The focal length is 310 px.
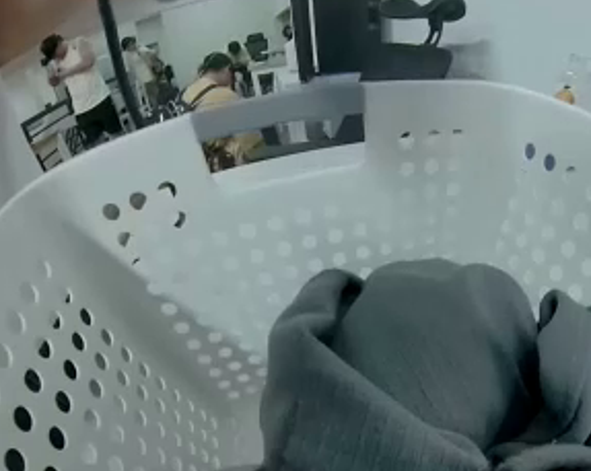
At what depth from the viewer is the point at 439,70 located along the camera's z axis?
85.5 centimetres

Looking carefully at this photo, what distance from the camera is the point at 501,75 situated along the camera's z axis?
0.848m

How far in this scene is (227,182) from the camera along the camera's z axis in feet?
2.189

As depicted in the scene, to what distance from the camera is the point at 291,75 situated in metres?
1.570
